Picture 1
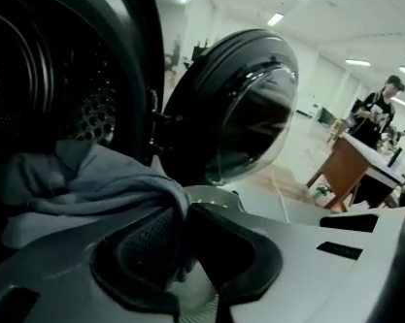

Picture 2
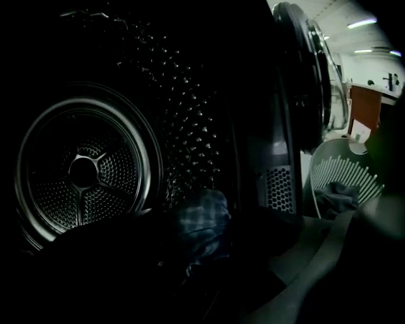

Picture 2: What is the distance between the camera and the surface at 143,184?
0.335 metres
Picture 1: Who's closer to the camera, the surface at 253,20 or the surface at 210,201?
the surface at 210,201
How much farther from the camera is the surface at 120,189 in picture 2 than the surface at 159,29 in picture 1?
0.152 metres
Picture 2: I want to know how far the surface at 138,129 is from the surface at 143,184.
0.218 metres
